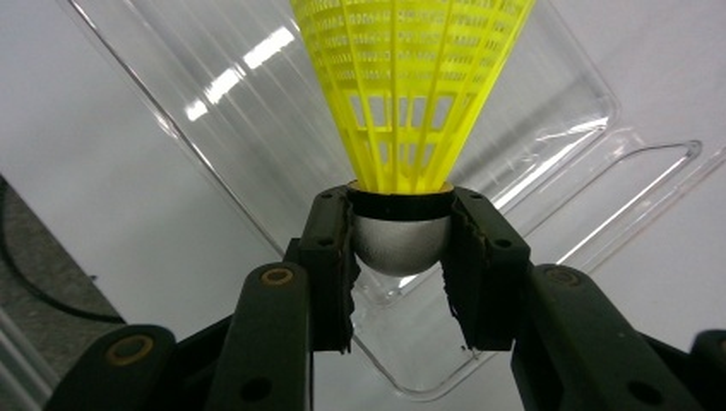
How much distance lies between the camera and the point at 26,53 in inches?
6.03

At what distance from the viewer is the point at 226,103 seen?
163 millimetres

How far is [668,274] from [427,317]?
129mm

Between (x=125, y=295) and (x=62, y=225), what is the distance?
0.04m

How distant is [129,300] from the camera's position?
0.17 m

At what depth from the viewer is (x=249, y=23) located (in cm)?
16.1

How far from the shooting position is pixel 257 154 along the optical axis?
0.17 m

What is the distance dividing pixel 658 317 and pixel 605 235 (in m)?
0.06

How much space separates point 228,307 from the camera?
0.557 feet

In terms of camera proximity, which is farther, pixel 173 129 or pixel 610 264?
pixel 610 264

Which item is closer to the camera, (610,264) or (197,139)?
(197,139)

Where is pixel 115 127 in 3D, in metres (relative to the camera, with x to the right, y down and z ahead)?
(-0.107, -0.034, 0.159)

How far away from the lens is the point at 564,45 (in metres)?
0.18

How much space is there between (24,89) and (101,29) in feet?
0.13

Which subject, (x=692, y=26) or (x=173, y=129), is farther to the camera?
(x=692, y=26)

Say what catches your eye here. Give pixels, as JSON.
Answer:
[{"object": "yellow shuttlecock", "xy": [411, 95]}, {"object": "clear plastic tray", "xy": [555, 112]}]

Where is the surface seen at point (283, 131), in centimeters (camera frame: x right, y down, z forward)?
(-3.6, -3.3, 16.6)

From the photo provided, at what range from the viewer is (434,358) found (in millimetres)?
182
